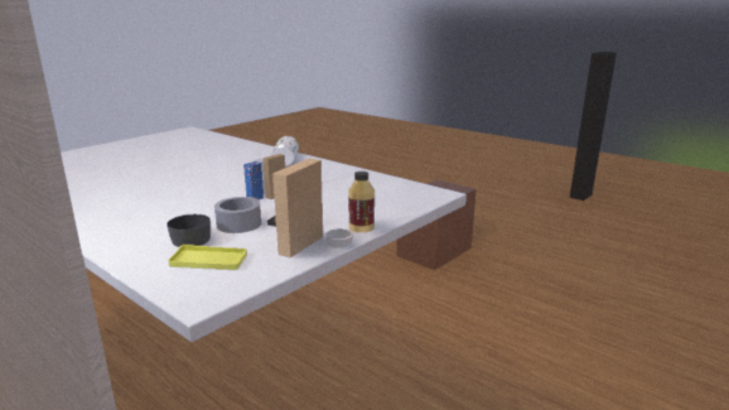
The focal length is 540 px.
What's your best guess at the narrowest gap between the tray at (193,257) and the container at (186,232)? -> Around 1.0 centimetres
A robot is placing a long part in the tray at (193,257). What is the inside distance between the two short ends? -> Around 13.0 centimetres
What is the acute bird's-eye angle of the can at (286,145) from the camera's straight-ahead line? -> Around 0°
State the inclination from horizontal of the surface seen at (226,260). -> Around 5°
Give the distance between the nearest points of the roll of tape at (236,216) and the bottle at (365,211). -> Around 19.2 centimetres
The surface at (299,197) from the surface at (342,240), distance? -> Around 12.2 centimetres
